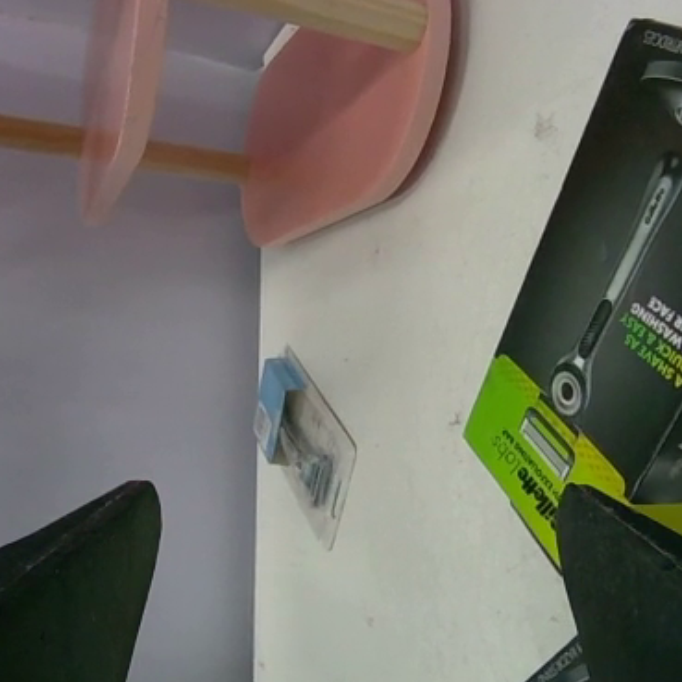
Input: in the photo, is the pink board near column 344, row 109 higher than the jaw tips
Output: Yes.
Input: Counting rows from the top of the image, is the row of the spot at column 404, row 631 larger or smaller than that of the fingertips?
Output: The row number is larger for the spot at column 404, row 631.
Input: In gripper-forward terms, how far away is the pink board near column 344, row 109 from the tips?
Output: Estimated 42.3 centimetres.
